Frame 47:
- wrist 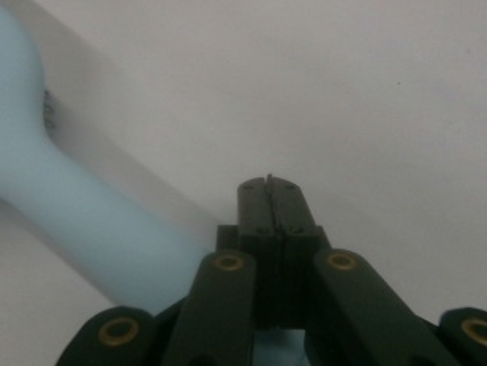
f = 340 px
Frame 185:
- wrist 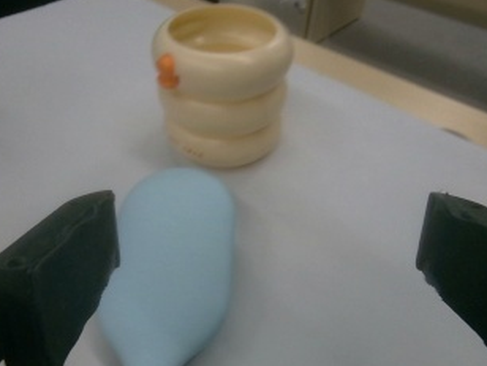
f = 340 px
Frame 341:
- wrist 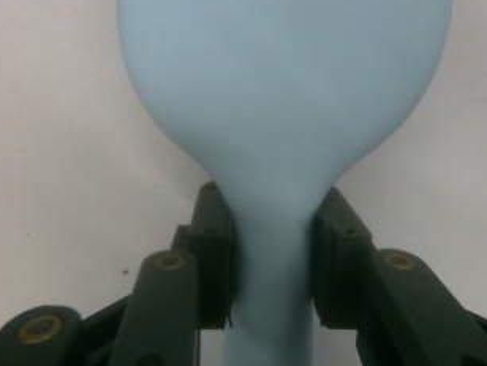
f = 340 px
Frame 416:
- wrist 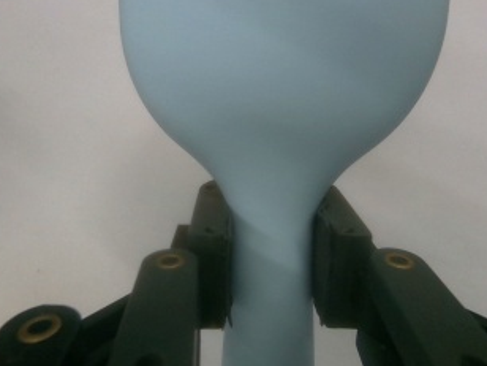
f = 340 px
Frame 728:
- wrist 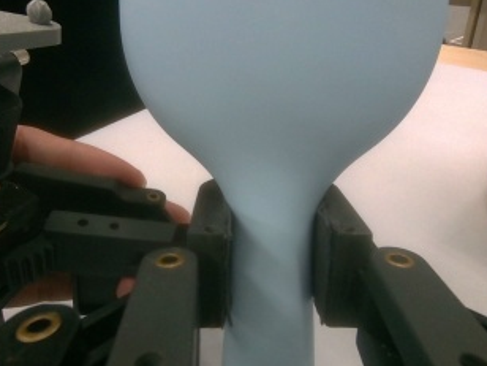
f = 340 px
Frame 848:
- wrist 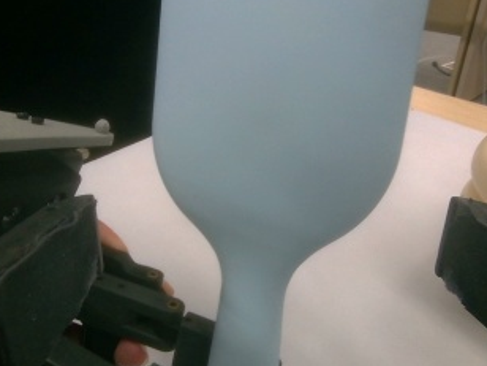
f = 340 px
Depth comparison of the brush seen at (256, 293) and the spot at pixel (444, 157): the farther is the spot at pixel (444, 157).
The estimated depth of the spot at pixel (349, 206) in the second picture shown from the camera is 27.3 centimeters.
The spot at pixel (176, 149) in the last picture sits 9.8 centimeters from the camera.
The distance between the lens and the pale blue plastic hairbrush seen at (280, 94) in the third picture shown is 7.4 centimeters.
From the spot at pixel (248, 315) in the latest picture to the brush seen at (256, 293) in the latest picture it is 0.8 centimeters.
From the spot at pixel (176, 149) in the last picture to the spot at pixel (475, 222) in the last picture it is 7.5 centimeters.
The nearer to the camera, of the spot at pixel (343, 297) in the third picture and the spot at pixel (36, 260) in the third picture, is the spot at pixel (343, 297) in the third picture.
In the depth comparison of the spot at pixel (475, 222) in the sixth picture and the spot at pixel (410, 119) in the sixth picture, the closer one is the spot at pixel (475, 222) in the sixth picture.
